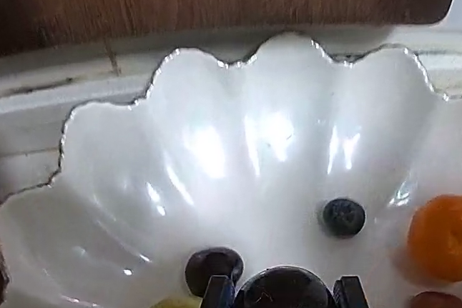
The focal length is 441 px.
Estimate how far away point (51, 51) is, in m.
0.230
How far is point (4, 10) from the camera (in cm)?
16.8
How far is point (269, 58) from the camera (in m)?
0.237
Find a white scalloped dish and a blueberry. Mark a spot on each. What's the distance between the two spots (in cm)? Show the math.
White scalloped dish: pixel (259, 149), depth ~ 25.1 cm
Blueberry: pixel (343, 217), depth ~ 22.7 cm
Gap in the image plane ~ 5.8 cm
Depth gap = 25.1 - 22.7 = 2.4 cm
Distance = sqrt(gap in the image plane**2 + depth gap**2) = sqrt(5.8**2 + 2.4**2) = 6.3 cm
